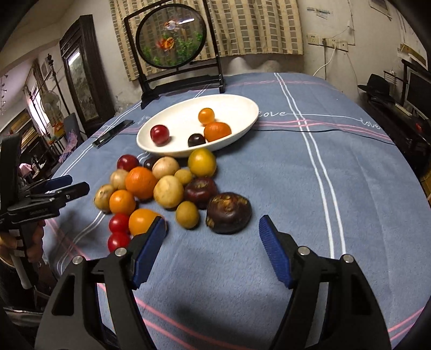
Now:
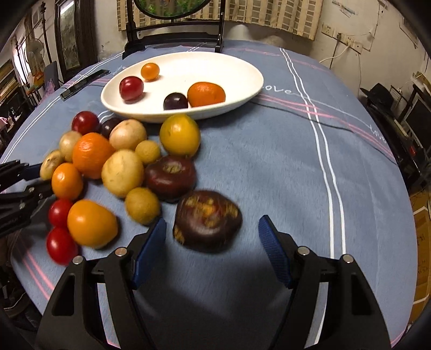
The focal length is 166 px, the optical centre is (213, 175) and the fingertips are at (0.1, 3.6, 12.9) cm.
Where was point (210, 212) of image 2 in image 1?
[228, 203]
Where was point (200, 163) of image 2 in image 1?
[219, 179]
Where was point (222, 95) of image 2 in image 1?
[228, 130]
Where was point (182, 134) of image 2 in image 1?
[202, 161]
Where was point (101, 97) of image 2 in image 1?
[138, 142]
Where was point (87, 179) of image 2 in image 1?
[138, 200]
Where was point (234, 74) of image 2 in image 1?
[236, 110]
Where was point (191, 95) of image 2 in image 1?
[206, 134]
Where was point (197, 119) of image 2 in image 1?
[214, 150]
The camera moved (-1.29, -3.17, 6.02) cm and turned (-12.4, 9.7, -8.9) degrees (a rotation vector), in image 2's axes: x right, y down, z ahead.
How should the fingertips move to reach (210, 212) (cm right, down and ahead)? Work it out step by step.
Same point in image 1: (228, 203)
Lens distortion: small
Without the rotation = (228, 203) rotated by (12.4, -9.7, 8.9) degrees = (198, 167)
Parallax in y = 167 - 212 = -45 px
Pixels from centre = 167 - 175 = -8 px
Depth = (focal length * move down - pixels from centre * move ahead) / parallax = (166 * (-3.17) - (-8) * 6.02) / (-45) = (-526.22 - (-48.16)) / (-45) = -478.06 / (-45) = 10.6 cm
Right of the camera = (x - centre x) * depth / focal length = (210 - 213) * 10.6 / 166 = -0.2 cm
Down from the camera = (y - centre y) * depth / focal length = (212 - 175) * 10.6 / 166 = 2.4 cm
From the fingertips = (right, down, depth) - fingertips = (-0.2, 2.4, 10.6) - (0.1, 3.6, 12.9) = (-0.3, -1.2, -2.3) cm
Is that point where the fingertips would close? maybe
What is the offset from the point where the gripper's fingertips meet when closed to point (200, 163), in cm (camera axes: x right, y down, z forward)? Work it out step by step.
Same point in image 1: (219, 179)
Lens distortion: small
Without the rotation = (219, 179) rotated by (12.4, -9.7, 8.9) degrees = (193, 141)
Parallax in y = 141 - 163 = -22 px
Pixels from centre = 141 - 175 = -34 px
Depth = (focal length * move down - pixels from centre * move ahead) / parallax = (166 * (-3.17) - (-34) * 6.02) / (-22) = (-526.22 - (-204.68)) / (-22) = -321.54 / (-22) = 14.6 cm
Right of the camera = (x - centre x) * depth / focal length = (200 - 213) * 14.6 / 166 = -1.1 cm
Down from the camera = (y - centre y) * depth / focal length = (163 - 175) * 14.6 / 166 = -1.1 cm
From the fingertips = (right, down, depth) - fingertips = (-1.1, -1.1, 14.6) - (0.1, 3.6, 12.9) = (-1.2, -4.7, 1.7) cm
Is that point where the fingertips would close? no
